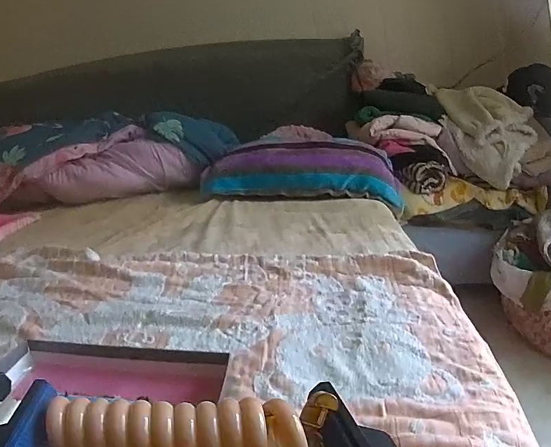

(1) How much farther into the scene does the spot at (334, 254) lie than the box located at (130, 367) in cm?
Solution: 40.8 centimetres.
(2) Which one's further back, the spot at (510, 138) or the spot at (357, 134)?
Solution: The spot at (357, 134).
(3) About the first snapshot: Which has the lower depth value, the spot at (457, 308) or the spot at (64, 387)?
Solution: The spot at (64, 387).
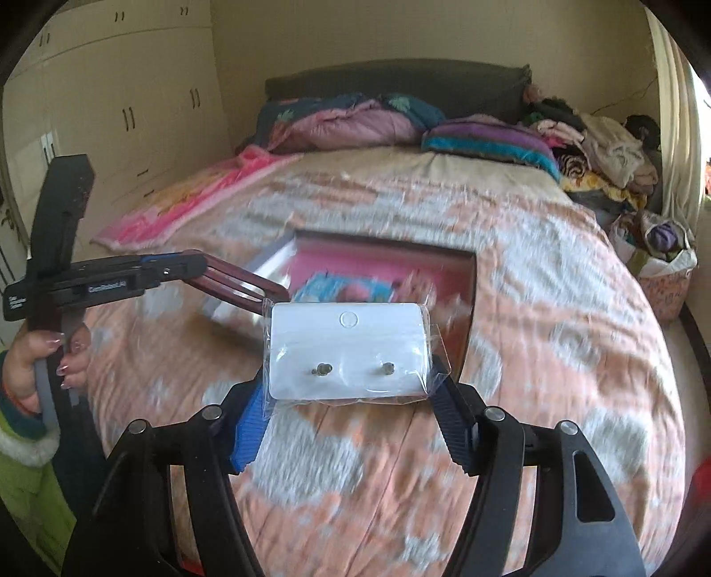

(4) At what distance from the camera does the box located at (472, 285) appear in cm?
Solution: 30.8 centimetres.
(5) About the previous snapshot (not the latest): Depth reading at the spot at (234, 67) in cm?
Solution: 213.2 centimetres.
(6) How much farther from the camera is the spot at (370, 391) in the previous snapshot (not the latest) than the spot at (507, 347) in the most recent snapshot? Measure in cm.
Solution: 21.8 centimetres.
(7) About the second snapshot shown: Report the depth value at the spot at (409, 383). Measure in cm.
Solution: 9.2 centimetres.
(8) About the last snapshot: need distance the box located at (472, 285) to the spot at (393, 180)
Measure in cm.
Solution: 49.7 centimetres.
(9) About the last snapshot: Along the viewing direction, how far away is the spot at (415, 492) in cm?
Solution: 16.6 centimetres.
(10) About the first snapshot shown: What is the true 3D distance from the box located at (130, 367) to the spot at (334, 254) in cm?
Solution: 52.7 centimetres.
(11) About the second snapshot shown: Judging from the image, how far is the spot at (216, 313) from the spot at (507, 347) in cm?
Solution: 35.4 centimetres.
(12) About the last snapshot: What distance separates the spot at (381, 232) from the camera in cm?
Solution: 49.0 centimetres.
